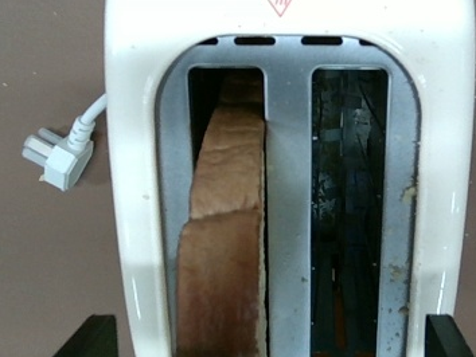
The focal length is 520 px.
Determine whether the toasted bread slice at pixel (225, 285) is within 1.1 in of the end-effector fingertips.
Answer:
nope
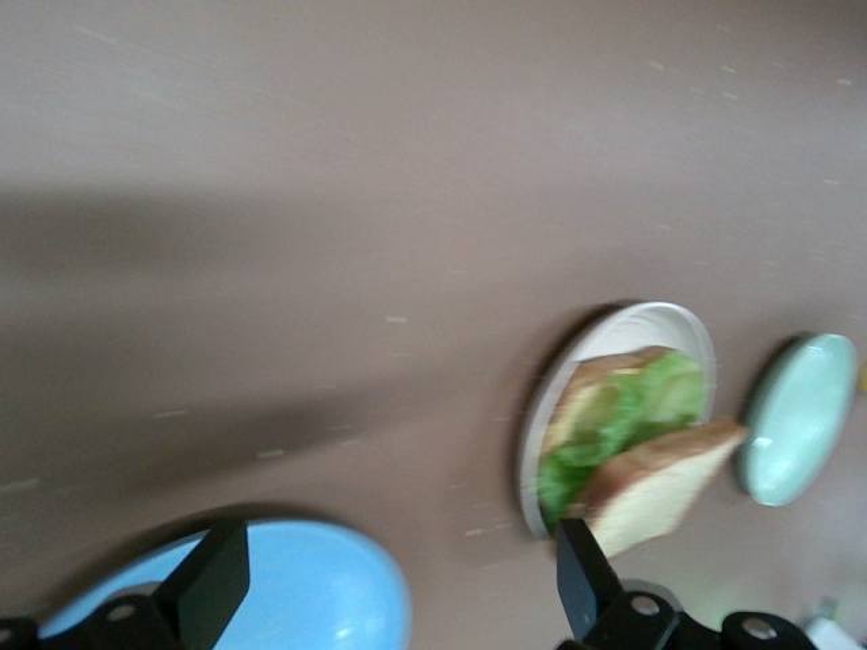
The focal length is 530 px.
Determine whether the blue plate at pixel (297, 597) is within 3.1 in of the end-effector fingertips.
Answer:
nope
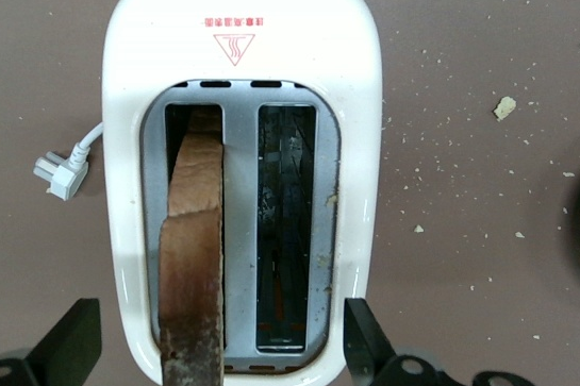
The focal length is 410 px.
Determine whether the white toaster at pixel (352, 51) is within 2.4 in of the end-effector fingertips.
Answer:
nope
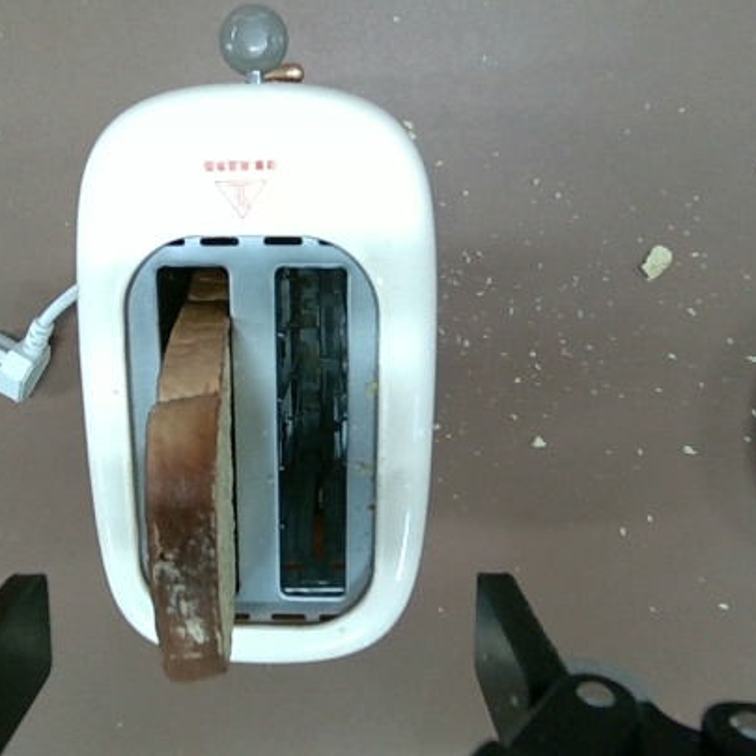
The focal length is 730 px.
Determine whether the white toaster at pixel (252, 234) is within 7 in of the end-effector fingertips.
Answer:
yep
